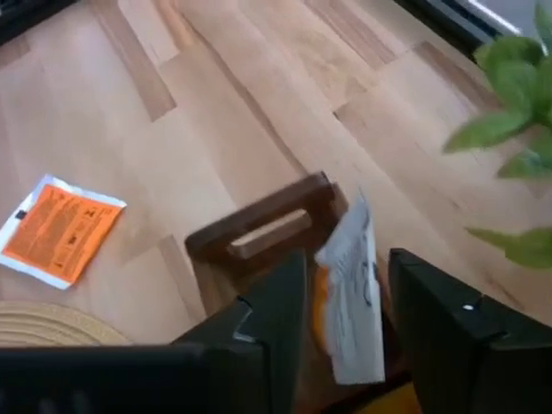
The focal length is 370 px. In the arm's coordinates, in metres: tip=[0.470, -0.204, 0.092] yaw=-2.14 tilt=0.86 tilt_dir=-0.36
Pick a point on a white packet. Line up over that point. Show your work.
White packet: pixel (350, 288)
Going straight down, the gripper lands at: (362, 282)
Gap right in the image ≈ -0.004 m
Gap up in the image ≈ 0.000 m
Image right, in the arm's axes = (cos(yaw), sin(yaw)) = (cos(-2.14), sin(-2.14)) = (-0.539, -0.842)
Image up, in the arm's axes = (-sin(yaw), cos(yaw)) = (0.842, -0.539)
Move = gap right × image right + gap up × image up = -0.004 × (-0.539, -0.842) + 0.000 × (0.842, -0.539) = (0.002, 0.003) m
New position = tip + move = (0.470, -0.204) + (0.002, 0.003) = (0.472, -0.201) m
Distance to move = √(0.002² + 0.003²) = 0.004 m
Lined up to begin with (within 0.02 m)? 0.004 < 0.02, so yes
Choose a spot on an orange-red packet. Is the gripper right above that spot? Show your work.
Orange-red packet: pixel (46, 243)
Going straight down, the gripper lands at: (362, 282)
Gap right in the image ≈ -0.221 m
Gap up in the image ≈ 0.058 m
Image right, in the arm's axes = (cos(yaw), sin(yaw)) = (cos(-2.14), sin(-2.14)) = (-0.539, -0.842)
Image up, in the arm's axes = (-sin(yaw), cos(yaw)) = (0.842, -0.539)
Move = gap right × image right + gap up × image up = -0.221 × (-0.539, -0.842) + 0.058 × (0.842, -0.539) = (0.168, 0.155) m
New position = tip + move = (0.470, -0.204) + (0.168, 0.155) = (0.638, -0.049) m
Distance to move = √(0.168² + 0.155²) = 0.229 m
Lined up (within 0.02 m)? 0.229 ≥ 0.02, so no
